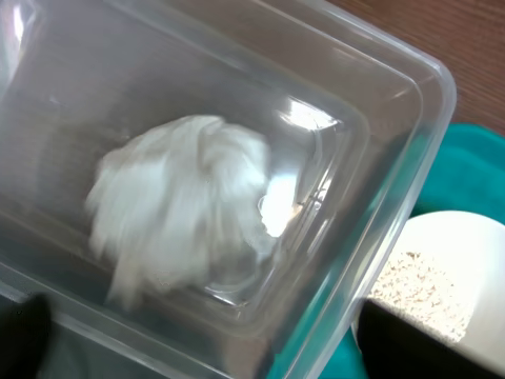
Question: would 200 millimetres of forward travel leave the gripper short of the small white bowl at x=488, y=257
Answer: no

Question: Test item: indicate whether the small white bowl at x=488, y=257 is located left or right of the gripper.
Answer: right

Question: Could you tell me how far to the left or right the teal tray at x=483, y=180 is from the fingers? A rough figure will do. Say it as you would aloud.
Answer: right by two hundred six millimetres

Question: What is the depth gap between the gripper fingertips and the teal tray at x=483, y=180, along the approach direction only? A rough figure will do. Say it as you would aloud.
Answer: one hundred fifty-seven millimetres

